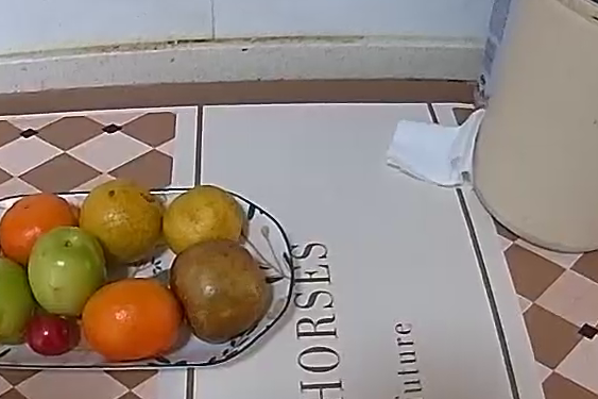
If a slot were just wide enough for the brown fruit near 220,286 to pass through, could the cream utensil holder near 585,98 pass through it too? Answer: no
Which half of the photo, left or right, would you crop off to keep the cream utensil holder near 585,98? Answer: left
